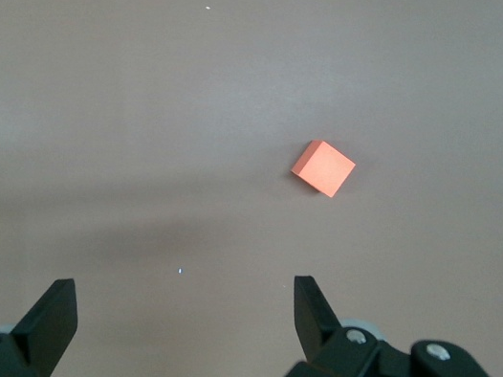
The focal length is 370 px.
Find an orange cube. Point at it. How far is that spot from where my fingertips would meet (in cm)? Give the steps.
Where the fingertips would meet: pixel (185, 283), depth ≈ 16.4 cm
Orange cube: pixel (323, 166), depth ≈ 53.6 cm
Ahead = object depth - fingertip depth = 53.6 - 16.4 = 37.2 cm
Right of the fingertips ≈ 17.6 cm
Down from the fingertips ≈ -3.4 cm
Straight-line distance = √(ahead² + right² + down²) = √(37.2² + 17.6² + (-3.4)²) = 41.3 cm
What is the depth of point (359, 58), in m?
0.588
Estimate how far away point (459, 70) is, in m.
0.583
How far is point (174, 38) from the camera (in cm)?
59.6
